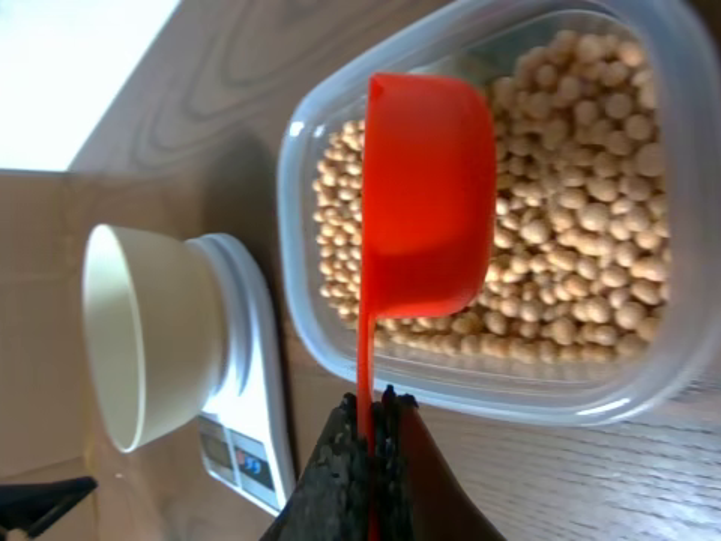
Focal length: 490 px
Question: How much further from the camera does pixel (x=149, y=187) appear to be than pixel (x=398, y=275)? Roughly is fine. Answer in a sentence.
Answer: I'd say 0.49 m.

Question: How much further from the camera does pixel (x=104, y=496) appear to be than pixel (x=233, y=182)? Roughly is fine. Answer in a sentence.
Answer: I'd say 0.55 m.

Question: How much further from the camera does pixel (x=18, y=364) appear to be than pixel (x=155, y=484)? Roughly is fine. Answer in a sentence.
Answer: I'd say 0.31 m.

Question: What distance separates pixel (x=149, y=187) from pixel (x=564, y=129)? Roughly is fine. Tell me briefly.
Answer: Close to 0.55 m.

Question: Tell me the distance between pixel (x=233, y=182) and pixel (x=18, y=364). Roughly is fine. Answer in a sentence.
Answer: That's roughly 0.85 m.

